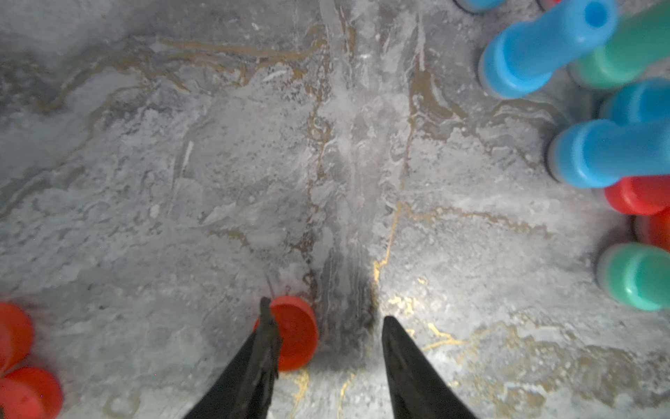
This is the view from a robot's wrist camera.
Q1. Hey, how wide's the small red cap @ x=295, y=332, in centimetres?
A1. 1.6 cm

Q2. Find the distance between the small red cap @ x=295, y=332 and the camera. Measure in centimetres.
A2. 9.5 cm

